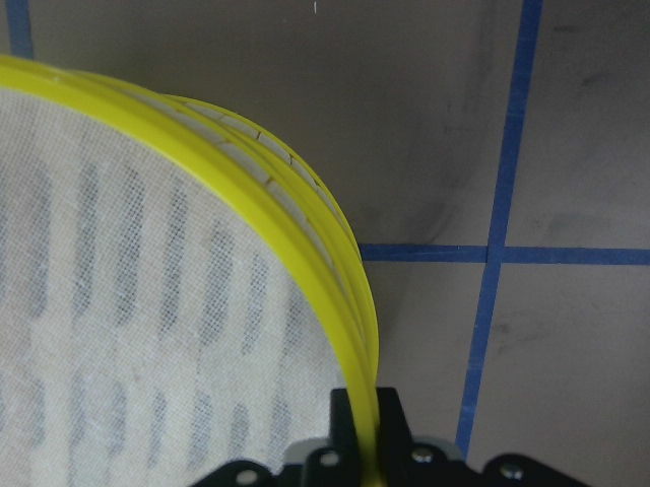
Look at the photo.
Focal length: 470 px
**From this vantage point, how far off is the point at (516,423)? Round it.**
about 12 inches

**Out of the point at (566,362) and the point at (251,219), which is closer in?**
the point at (251,219)

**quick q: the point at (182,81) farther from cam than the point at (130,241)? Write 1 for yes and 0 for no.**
1

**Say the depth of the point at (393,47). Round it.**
about 9 inches

